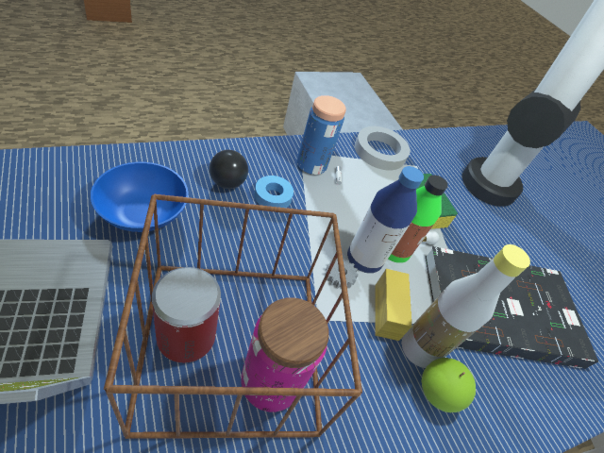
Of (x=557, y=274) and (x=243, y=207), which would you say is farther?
(x=557, y=274)

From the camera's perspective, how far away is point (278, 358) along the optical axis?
0.388 meters

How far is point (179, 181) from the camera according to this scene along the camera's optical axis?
0.656 metres

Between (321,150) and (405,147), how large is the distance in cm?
23.2

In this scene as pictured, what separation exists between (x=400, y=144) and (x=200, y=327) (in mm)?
609

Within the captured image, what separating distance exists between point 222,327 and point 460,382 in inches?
12.30

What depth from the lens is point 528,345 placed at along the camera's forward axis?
0.608 metres

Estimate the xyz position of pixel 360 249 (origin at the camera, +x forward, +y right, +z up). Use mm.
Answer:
(638, 92, -36)

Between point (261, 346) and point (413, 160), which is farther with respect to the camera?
point (413, 160)

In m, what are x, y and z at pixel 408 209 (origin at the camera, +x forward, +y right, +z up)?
(0.564, 0.146, 0.023)

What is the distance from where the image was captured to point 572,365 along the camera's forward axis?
633mm

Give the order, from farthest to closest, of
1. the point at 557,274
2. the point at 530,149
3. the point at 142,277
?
the point at 530,149 > the point at 557,274 > the point at 142,277

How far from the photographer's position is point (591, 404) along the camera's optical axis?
0.601 meters

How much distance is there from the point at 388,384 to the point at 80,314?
1.336 ft

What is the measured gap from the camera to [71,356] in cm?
47.7

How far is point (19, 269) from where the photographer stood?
0.531 m

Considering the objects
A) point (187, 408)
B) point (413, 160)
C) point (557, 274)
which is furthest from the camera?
point (413, 160)

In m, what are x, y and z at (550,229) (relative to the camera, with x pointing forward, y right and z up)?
(0.844, 0.511, -0.007)

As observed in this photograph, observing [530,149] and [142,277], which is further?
[530,149]

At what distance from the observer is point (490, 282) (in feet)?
1.469

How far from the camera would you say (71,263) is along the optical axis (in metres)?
0.552

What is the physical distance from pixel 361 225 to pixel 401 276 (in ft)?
0.321

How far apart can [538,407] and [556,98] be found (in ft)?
1.631
